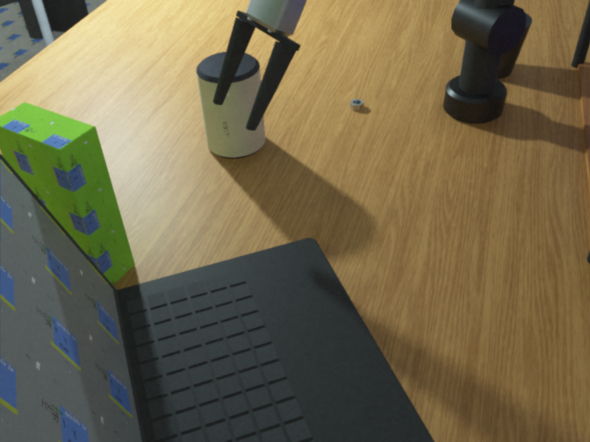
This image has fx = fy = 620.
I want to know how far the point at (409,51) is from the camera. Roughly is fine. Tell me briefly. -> Relative to the camera, the point at (409,51) sits at a depth of 96 cm.
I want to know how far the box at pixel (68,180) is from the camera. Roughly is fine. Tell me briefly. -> Relative to the camera, the box at pixel (68,180) sits at a depth of 51 cm.
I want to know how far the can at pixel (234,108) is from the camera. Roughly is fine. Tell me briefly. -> Relative to the camera, the can at pixel (234,108) sits at a depth of 71 cm.
